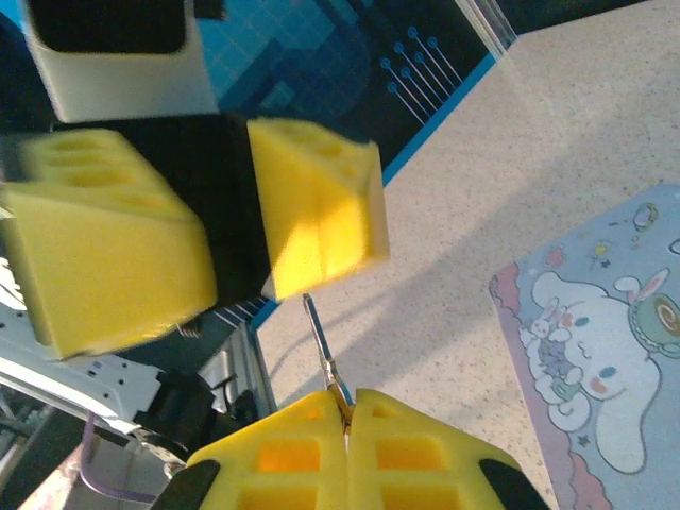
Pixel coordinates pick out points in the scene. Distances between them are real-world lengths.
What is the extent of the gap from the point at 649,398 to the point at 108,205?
23.0cm

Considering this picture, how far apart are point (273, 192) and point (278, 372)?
1.694ft

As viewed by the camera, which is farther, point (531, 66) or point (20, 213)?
point (531, 66)

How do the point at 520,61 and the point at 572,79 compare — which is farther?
the point at 520,61

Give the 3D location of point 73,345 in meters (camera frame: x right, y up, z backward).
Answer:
(-0.049, -0.016, -0.075)

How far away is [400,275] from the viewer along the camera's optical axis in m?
0.534

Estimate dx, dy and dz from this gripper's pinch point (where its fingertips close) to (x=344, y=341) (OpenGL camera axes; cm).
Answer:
(0.3, -7.0, -43.9)

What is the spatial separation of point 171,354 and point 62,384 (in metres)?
0.406

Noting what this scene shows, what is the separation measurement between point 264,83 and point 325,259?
68.6cm

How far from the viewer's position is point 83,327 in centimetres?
7.3

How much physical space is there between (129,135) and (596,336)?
9.49 inches

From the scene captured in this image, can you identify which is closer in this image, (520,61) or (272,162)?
(272,162)

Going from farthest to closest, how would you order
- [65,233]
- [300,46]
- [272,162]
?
1. [300,46]
2. [272,162]
3. [65,233]

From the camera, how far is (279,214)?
122mm

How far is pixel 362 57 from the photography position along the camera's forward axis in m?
0.742

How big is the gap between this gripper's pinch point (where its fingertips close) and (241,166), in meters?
0.090

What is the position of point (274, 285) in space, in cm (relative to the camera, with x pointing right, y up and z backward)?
(-2.3, -0.9, -14.4)

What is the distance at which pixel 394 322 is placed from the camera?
482 mm

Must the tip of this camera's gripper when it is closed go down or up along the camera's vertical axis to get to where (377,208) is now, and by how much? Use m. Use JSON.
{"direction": "up", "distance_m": 0.046}

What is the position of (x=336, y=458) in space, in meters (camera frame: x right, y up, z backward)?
(-0.001, -0.031, -0.064)

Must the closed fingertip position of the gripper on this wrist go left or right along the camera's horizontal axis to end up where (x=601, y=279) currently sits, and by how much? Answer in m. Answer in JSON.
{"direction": "right", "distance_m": 0.152}

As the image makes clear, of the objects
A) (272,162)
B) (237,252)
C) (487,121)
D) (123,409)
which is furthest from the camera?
(487,121)

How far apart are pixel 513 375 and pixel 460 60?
0.674 metres

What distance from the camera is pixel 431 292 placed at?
1.534 ft

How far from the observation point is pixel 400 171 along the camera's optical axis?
0.736 meters

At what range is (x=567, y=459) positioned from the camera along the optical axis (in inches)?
7.81

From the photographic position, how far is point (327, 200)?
0.315 feet
